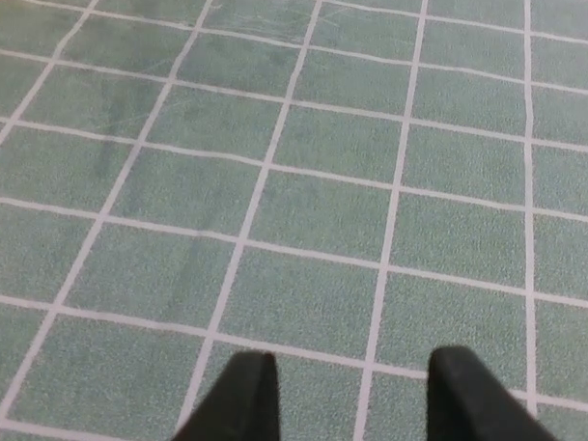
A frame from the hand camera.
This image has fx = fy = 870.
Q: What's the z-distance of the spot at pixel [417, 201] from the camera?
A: About 31cm.
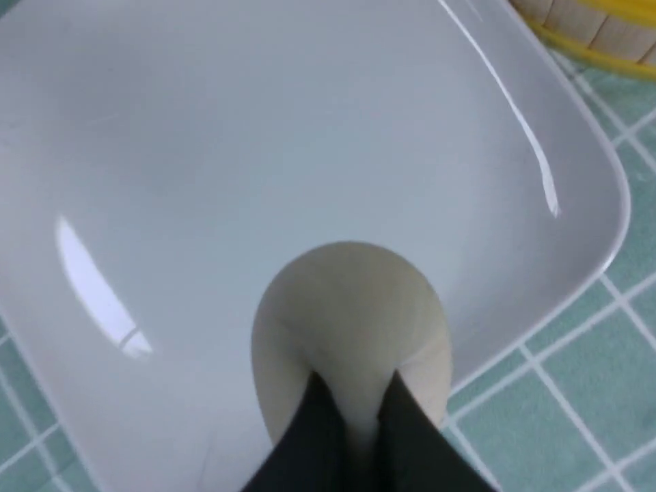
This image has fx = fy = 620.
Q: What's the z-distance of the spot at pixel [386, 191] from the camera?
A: About 26cm.
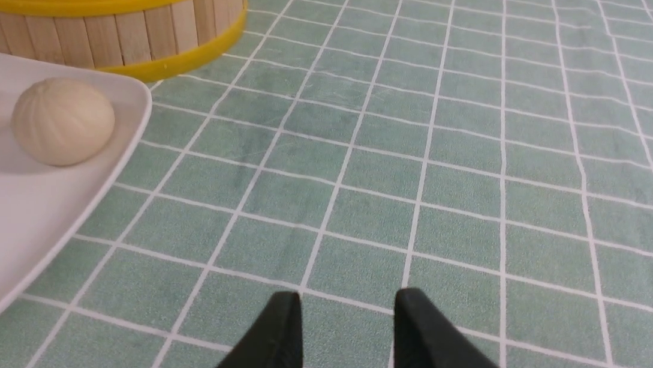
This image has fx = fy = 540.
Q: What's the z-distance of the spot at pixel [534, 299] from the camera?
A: About 27cm.
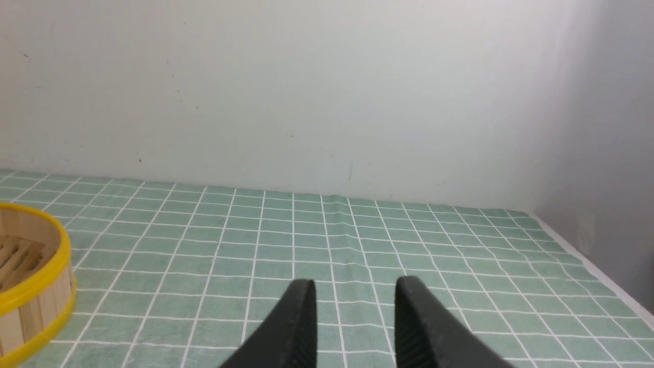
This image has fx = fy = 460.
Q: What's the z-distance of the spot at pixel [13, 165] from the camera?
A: About 76cm.
